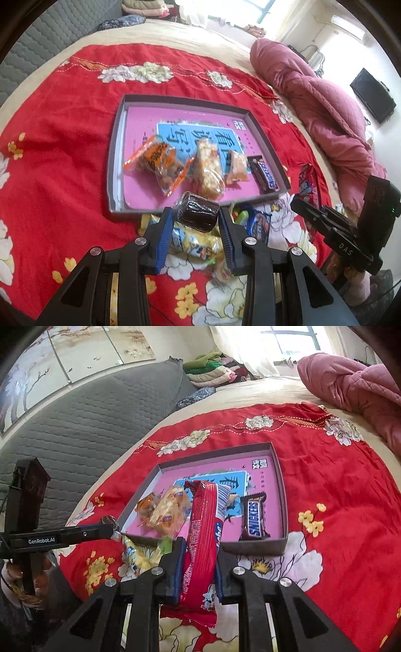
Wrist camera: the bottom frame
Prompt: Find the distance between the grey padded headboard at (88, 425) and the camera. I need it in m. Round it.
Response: About 0.60 metres.

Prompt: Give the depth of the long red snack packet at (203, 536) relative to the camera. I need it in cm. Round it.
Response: About 9 centimetres.

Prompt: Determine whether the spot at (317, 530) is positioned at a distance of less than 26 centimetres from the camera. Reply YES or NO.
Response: YES.

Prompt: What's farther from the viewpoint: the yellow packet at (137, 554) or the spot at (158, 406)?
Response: The spot at (158, 406).

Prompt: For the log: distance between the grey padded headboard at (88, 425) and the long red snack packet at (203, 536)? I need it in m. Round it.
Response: About 0.90 metres.

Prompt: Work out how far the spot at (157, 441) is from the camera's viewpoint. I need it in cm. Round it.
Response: About 62 centimetres.

